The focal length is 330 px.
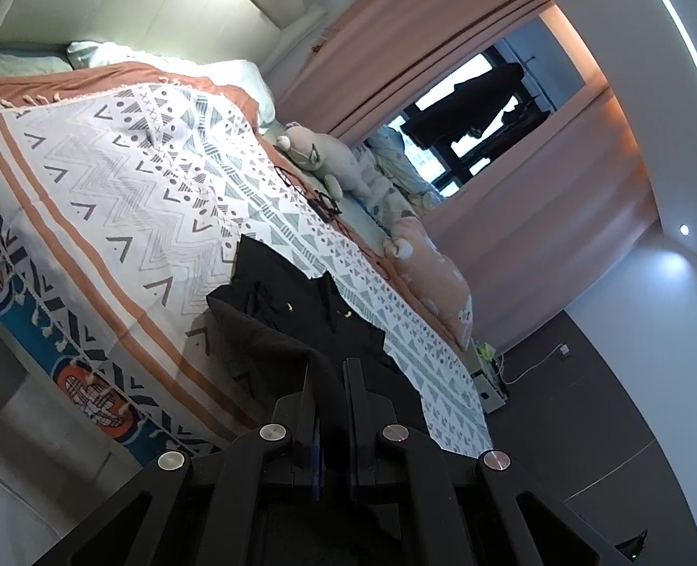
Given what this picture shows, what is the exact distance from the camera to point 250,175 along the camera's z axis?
0.862 m

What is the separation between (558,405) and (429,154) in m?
2.220

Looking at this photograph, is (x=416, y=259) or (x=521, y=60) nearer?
(x=416, y=259)

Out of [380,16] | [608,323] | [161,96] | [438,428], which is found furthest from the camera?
[608,323]

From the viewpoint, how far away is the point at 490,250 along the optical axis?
1995 millimetres

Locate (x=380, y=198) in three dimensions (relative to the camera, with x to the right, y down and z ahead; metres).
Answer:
(0.196, -0.512, 1.943)

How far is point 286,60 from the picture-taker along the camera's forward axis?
156.1cm

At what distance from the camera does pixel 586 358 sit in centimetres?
174.3

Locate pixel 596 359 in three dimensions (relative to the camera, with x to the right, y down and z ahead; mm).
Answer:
(1650, 504, 1678)

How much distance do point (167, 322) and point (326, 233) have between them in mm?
756

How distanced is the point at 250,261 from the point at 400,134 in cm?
202.3

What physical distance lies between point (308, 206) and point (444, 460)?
1.080 m

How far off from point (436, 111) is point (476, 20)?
0.713m

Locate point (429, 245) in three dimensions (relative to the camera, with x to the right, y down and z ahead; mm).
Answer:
(393, -181, 1553)

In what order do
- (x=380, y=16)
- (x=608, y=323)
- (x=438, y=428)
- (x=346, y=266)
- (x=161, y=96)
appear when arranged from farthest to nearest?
(x=608, y=323) → (x=380, y=16) → (x=346, y=266) → (x=438, y=428) → (x=161, y=96)

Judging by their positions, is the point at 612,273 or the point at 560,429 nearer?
the point at 560,429

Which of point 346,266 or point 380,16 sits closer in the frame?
point 346,266

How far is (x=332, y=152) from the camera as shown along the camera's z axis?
144.5cm

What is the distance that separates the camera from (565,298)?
6.828 feet

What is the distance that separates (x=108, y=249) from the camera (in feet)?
1.016

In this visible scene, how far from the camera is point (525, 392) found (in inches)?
75.34

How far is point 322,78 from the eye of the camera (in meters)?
1.595

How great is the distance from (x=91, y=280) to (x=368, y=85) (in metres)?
1.769
